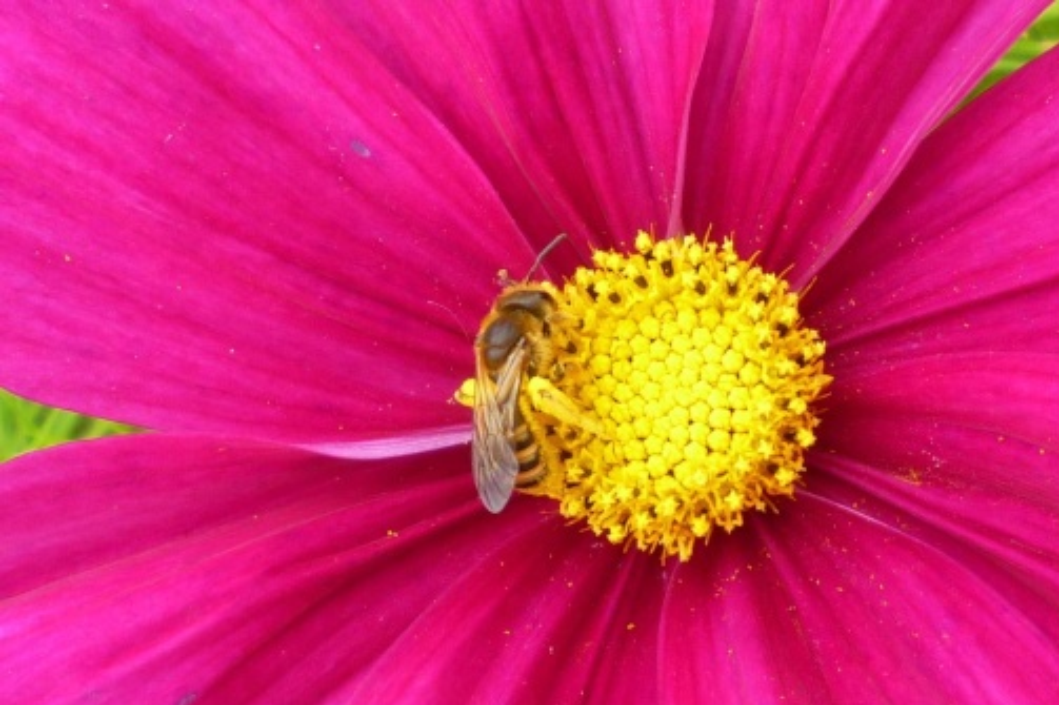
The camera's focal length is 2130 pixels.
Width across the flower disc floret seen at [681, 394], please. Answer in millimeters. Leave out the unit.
14
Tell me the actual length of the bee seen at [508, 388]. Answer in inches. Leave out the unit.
0.5
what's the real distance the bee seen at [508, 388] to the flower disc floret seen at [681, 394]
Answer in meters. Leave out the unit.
0.009
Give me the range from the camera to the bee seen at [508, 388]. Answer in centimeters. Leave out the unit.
9.3
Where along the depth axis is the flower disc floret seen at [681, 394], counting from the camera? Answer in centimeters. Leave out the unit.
9.7
